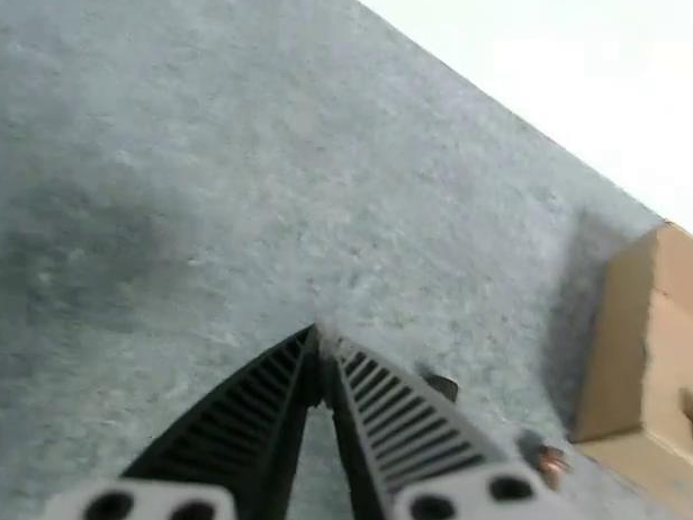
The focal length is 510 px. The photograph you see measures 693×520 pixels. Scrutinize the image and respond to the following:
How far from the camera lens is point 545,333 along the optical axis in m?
0.31

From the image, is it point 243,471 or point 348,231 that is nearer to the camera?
point 243,471

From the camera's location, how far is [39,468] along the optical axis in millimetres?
200

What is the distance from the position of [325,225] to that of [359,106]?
10.6 centimetres

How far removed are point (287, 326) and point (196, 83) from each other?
16.7cm

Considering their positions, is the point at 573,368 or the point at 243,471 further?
the point at 573,368

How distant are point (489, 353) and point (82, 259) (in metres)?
0.22

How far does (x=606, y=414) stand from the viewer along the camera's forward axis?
26.6 centimetres

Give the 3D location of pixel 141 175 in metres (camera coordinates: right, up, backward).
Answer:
(-0.111, 0.046, -0.275)

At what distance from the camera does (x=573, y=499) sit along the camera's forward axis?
0.880ft

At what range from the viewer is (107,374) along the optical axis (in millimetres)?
223

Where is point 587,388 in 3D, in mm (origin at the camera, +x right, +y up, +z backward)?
(142, -76, -298)

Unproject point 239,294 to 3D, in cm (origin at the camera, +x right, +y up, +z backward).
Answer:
(-5.5, -1.8, -26.1)

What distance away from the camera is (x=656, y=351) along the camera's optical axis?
336mm

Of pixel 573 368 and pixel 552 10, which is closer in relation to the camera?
pixel 573 368

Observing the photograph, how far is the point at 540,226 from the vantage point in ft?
1.17

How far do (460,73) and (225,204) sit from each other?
0.24 meters

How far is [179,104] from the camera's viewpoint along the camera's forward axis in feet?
1.00

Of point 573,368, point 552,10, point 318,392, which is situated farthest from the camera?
point 552,10

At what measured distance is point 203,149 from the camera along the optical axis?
0.970 feet

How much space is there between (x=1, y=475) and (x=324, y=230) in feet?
0.61

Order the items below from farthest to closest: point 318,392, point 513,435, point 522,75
point 522,75
point 513,435
point 318,392

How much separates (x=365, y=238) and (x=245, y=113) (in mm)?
109
